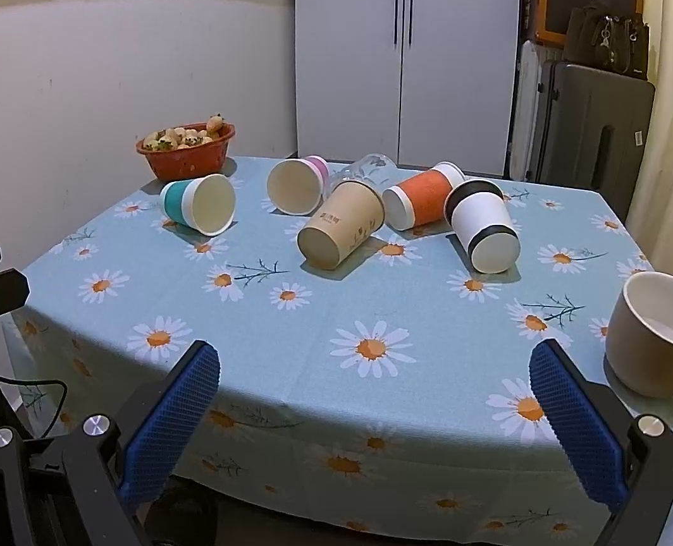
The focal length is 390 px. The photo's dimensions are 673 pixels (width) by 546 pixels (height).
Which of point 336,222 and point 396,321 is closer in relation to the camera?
point 396,321

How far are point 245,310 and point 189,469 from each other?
23.5 centimetres

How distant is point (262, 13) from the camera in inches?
51.18

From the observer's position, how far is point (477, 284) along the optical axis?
37.0 centimetres

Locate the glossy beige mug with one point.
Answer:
(664, 337)

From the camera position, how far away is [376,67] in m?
1.546

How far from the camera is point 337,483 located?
0.308m

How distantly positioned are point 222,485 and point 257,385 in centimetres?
22.6

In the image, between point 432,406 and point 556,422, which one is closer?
point 556,422

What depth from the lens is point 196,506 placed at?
53.2cm

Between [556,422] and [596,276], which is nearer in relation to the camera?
[556,422]

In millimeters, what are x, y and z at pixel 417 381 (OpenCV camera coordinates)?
(58, 81, 276)

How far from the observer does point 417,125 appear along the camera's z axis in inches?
64.75

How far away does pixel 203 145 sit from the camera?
0.576 meters

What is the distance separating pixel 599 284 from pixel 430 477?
0.273 m

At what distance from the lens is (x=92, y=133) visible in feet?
2.430

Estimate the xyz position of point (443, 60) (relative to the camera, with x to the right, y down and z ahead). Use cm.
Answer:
(44.7, -90.9, 144.5)

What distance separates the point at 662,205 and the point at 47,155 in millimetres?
1688
